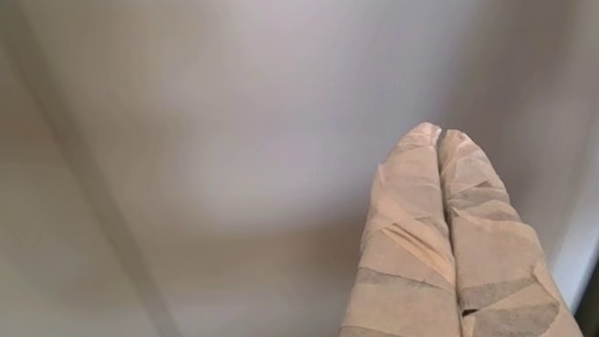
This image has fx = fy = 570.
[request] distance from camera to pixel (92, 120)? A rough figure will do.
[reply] Looks like 17 inches.
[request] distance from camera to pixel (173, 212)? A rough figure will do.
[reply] Looks like 20 inches.
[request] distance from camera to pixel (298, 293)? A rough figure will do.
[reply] Looks like 25 inches.
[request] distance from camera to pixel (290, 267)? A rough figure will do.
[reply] Looks like 23 inches.
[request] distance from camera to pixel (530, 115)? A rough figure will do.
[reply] Looks like 20 inches.
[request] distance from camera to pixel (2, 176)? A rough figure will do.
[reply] Looks like 18 inches.
